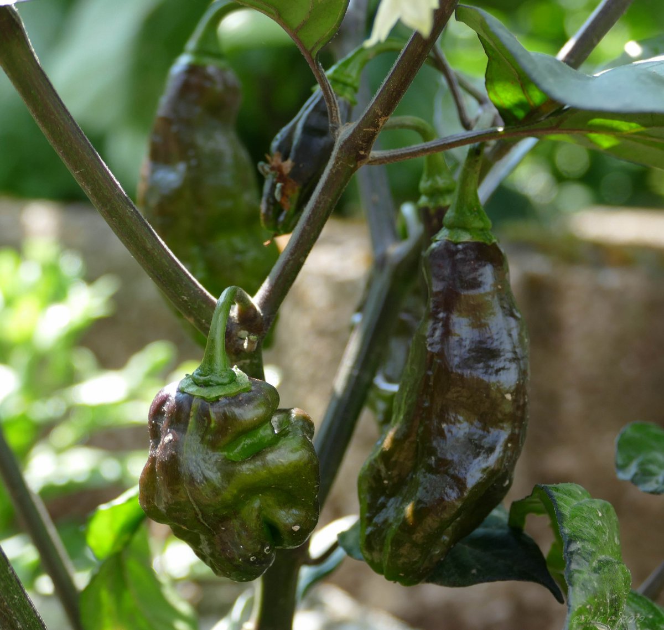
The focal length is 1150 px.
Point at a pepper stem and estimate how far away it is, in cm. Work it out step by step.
Pixel: (216, 358)
Endpoints: (209, 399), (229, 286)
Size in the image = sqrt((229 - 209)^2 + (399 - 286)^2) = 115 px
Physical size: about 2.2 cm
Distance from the camera = focal length * physical size / size in the image = 1150 * 2.2 / 115 = 22.0 cm
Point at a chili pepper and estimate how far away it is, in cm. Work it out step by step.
Pixel: (448, 403)
Endpoints: (411, 583), (478, 151)
Size in the image = sqrt((478 - 411)^2 + (583 - 151)^2) = 437 px
Physical size: about 9.4 cm
Distance from the camera = focal length * physical size / size in the image = 1150 * 9.4 / 437 = 24.7 cm
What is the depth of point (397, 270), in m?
0.298
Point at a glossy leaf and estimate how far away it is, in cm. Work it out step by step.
Pixel: (480, 557)
Endpoints: (341, 545), (545, 561)
Size in the image = sqrt((545 - 341)^2 + (561 - 545)^2) = 205 px
Physical size: about 4.6 cm
Distance from the camera = focal length * physical size / size in the image = 1150 * 4.6 / 205 = 25.8 cm
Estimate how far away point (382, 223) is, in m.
0.320
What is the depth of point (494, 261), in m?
0.249
